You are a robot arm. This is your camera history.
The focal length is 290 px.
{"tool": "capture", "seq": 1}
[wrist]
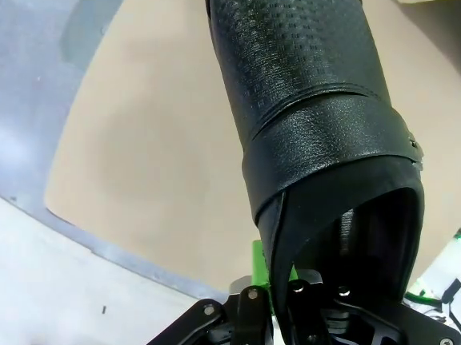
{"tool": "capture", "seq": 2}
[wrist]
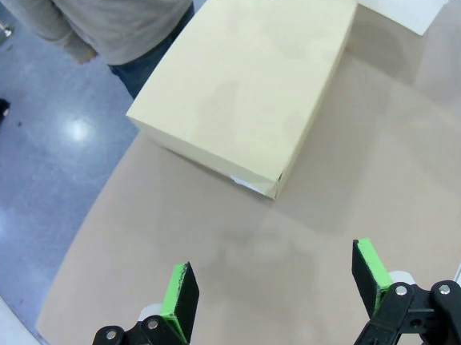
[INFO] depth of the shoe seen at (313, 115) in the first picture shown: 9 centimeters
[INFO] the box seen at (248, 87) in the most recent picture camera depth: 35 centimeters
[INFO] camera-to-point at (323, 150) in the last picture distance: 45 centimeters
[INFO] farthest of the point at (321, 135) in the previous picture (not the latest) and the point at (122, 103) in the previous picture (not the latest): the point at (122, 103) in the previous picture (not the latest)
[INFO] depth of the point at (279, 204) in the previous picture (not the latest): 9 centimeters
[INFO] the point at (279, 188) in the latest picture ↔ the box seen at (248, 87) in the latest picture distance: 14 centimeters
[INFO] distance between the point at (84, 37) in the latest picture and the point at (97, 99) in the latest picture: 112 centimeters
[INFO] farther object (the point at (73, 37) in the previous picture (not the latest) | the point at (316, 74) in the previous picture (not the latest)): the point at (73, 37) in the previous picture (not the latest)
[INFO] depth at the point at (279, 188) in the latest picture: 39 centimeters
